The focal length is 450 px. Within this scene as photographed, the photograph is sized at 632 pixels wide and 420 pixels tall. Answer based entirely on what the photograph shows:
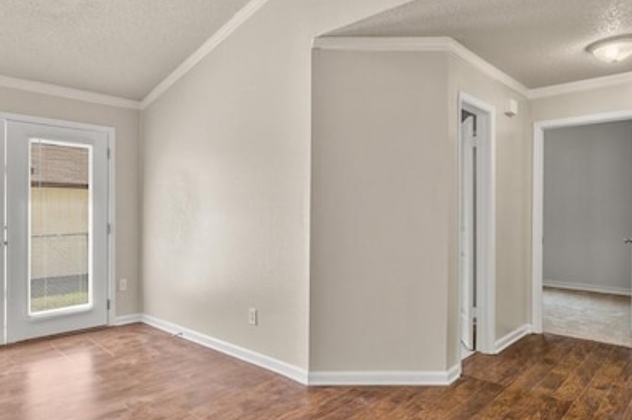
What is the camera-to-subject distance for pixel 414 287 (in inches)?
129

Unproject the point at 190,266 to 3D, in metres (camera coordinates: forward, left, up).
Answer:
(4.34, 1.26, -0.57)

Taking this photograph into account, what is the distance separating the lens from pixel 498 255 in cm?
415

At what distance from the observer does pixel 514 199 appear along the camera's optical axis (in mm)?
4453

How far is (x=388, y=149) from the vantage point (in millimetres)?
3281

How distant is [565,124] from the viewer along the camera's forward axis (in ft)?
15.2

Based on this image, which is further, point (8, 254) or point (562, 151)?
point (562, 151)

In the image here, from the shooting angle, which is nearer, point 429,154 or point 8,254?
point 429,154

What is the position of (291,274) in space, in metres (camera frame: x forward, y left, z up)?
(3.40, 0.20, -0.50)

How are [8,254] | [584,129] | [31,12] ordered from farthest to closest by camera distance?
[584,129], [8,254], [31,12]

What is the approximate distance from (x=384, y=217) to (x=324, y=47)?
1302 millimetres

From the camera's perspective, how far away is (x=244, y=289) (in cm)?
377

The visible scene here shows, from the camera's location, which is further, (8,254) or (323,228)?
(8,254)

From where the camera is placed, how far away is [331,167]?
10.7 feet

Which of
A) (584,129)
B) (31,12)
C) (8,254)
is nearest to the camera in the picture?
(31,12)

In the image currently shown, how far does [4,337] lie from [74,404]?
175cm

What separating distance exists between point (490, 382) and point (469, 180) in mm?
1734

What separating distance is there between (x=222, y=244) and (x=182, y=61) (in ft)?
6.14

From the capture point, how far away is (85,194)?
4529 mm

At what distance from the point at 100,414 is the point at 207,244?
1.78 meters

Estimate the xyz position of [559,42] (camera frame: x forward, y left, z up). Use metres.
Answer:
(3.40, -1.76, 1.22)

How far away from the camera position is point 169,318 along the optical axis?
15.1ft

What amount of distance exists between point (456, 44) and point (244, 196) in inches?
79.0
